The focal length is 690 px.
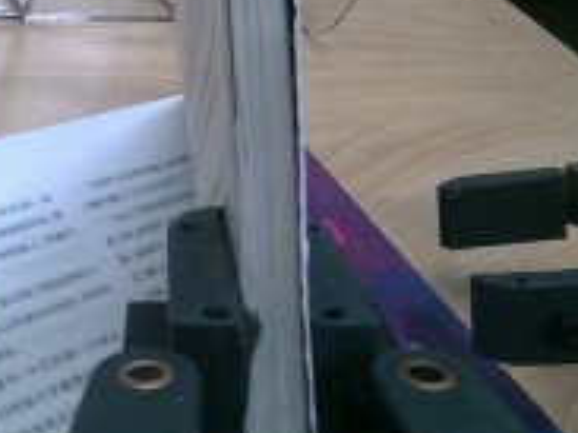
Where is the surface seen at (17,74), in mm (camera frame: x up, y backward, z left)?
(51, -235, 97)

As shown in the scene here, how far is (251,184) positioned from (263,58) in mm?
15

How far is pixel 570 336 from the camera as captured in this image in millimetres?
183

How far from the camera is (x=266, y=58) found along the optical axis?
3.17 inches

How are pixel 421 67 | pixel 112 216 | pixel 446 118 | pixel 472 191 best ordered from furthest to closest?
pixel 421 67, pixel 446 118, pixel 472 191, pixel 112 216

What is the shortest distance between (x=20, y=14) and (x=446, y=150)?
205 millimetres

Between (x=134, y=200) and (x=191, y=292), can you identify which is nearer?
(x=191, y=292)

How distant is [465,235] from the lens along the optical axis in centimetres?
25.3

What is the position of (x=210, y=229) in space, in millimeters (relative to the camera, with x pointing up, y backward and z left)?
(-2, -102, 12)

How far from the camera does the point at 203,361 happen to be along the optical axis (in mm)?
75

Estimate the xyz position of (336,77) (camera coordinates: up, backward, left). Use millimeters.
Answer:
(68, -347, -22)

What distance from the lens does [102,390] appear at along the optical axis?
6.5cm

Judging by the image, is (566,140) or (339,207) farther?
(566,140)

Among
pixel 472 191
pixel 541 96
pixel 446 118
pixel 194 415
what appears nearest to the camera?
pixel 194 415

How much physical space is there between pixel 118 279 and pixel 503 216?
5.35 inches

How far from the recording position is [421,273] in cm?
26.3

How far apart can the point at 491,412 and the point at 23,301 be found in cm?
13.1

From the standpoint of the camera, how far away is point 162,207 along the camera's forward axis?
0.213m

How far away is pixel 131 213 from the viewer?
0.674 ft

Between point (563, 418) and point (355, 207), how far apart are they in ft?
0.321

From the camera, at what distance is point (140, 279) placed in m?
0.189

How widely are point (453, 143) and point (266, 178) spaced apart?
28.7 centimetres

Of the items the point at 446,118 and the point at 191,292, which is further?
the point at 446,118
